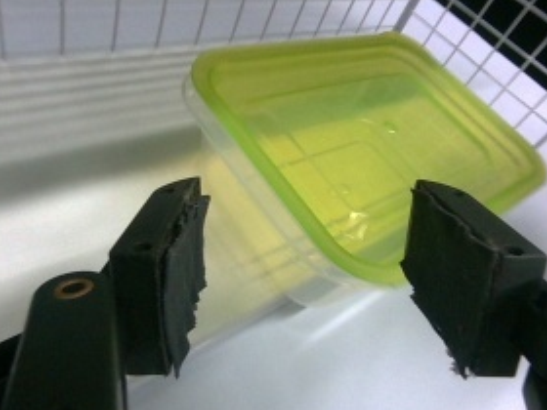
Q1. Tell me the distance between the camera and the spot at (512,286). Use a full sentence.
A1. As far as I can tell, the spot at (512,286) is 7.3 centimeters from the camera.

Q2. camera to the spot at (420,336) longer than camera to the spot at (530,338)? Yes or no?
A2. Yes

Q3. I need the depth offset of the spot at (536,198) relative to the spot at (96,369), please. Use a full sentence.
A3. The extra depth of the spot at (536,198) over the spot at (96,369) is 25.6 centimeters.

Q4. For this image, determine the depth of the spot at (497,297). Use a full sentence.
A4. Relative to the camera, the spot at (497,297) sits at a depth of 7.4 centimeters.

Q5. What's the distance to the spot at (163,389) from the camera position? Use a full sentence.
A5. The camera is separated from the spot at (163,389) by 14.4 centimeters.

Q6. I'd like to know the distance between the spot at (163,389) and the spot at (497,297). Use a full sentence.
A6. Between the spot at (163,389) and the spot at (497,297), the distance is 11.4 centimeters.

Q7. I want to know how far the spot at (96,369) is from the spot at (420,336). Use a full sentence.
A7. The direct distance between the spot at (96,369) and the spot at (420,336) works out to 17.5 centimeters.

